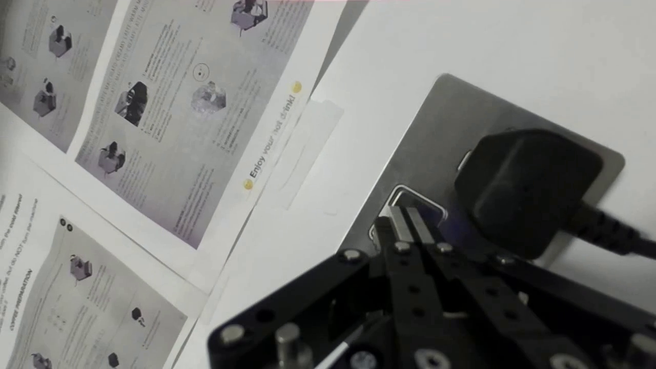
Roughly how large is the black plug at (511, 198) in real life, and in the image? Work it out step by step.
True size ≈ 4.8 cm
Endpoints: (486, 238), (555, 132)
Size in pixels = √((555 - 486)² + (238 - 132)²) = 126 px
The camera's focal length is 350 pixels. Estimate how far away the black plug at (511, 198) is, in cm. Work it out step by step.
Depth = focal length · true size / size in pixels = 350 · 4.8 / 126 = 13.3 cm
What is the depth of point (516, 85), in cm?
16.2
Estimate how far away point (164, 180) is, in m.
0.23
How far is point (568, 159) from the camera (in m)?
0.13
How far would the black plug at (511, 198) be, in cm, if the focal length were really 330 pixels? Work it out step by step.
Depth = focal length · true size / size in pixels = 330 · 4.8 / 126 = 12.6 cm
